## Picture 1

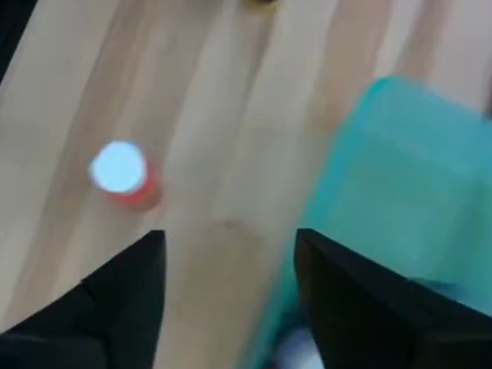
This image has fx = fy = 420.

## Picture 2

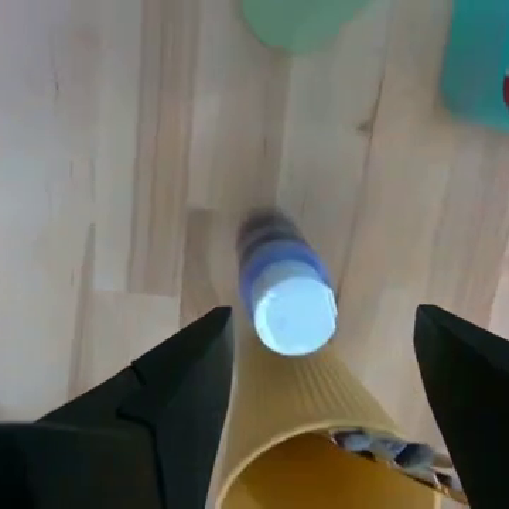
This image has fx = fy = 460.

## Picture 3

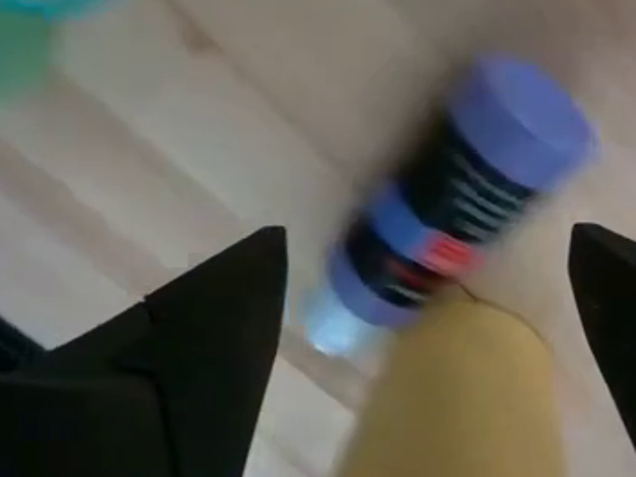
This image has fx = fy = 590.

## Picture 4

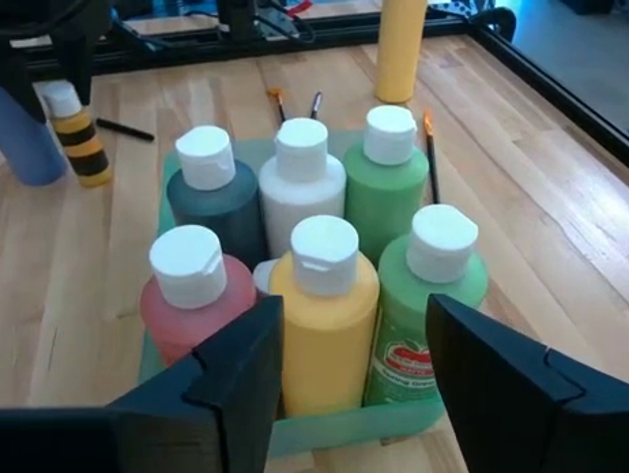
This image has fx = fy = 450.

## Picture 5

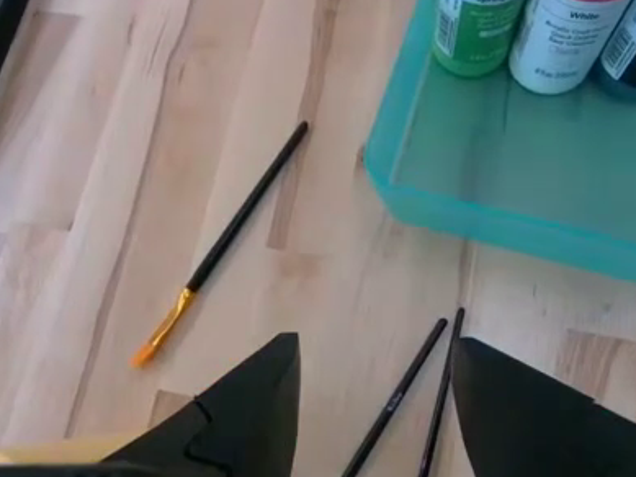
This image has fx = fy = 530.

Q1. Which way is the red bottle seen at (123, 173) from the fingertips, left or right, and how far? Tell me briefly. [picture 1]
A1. Roughly 5.0 cm to the left.

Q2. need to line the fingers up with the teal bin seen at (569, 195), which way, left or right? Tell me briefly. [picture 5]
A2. Should be right.

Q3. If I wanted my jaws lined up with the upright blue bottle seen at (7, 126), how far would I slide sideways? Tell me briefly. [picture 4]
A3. 29.8 cm to the left to line up with the upright blue bottle seen at (7, 126).

